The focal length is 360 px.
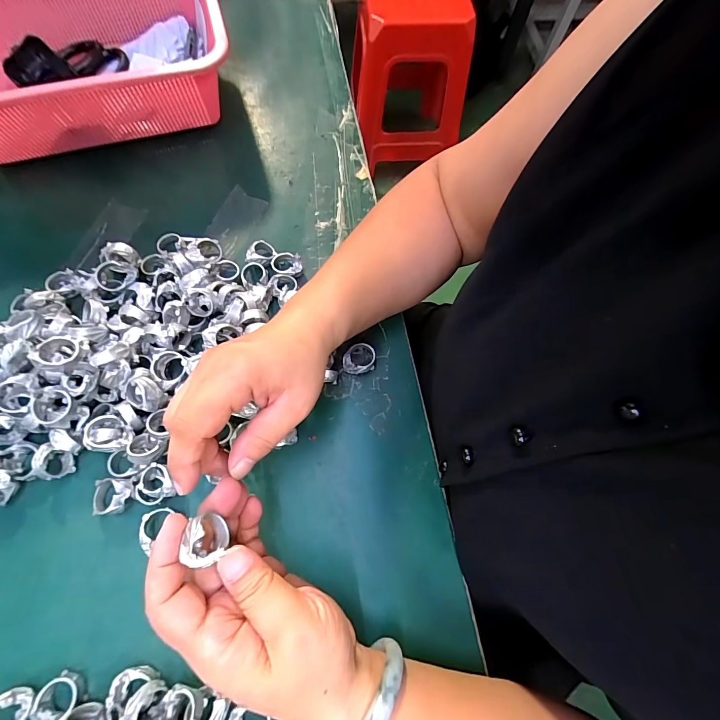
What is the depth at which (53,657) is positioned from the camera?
0.803 feet

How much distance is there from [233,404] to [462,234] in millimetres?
234

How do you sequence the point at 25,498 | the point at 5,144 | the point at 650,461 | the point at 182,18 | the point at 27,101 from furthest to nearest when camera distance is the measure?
the point at 182,18 → the point at 5,144 → the point at 27,101 → the point at 25,498 → the point at 650,461

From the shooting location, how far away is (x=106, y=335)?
30.1 cm

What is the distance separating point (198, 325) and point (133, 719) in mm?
264

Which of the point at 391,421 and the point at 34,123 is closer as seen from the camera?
the point at 391,421

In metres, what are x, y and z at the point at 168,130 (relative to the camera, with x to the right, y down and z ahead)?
(-0.209, -0.251, 0.399)

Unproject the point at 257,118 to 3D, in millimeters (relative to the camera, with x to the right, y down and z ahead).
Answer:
(-120, -283, 427)

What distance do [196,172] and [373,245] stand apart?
243 mm

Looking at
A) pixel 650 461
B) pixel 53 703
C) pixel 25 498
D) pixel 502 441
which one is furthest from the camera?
pixel 25 498

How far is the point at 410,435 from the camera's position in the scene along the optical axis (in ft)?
0.988

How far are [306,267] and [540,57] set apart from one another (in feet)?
6.731

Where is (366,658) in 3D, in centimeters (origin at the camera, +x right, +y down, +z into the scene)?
(0.4, 16.6, 20.3)

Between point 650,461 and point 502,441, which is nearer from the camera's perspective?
point 650,461

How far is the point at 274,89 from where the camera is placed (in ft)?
1.456

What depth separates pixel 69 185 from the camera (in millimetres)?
378

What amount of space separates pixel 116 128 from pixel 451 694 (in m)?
0.555

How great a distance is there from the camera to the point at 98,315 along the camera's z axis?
31.4 cm

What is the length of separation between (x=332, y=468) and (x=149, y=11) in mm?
569

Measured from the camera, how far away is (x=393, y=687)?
0.621ft

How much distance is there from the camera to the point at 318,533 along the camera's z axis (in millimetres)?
272

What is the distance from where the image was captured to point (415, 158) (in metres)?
1.253

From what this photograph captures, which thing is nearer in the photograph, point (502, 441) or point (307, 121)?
point (502, 441)
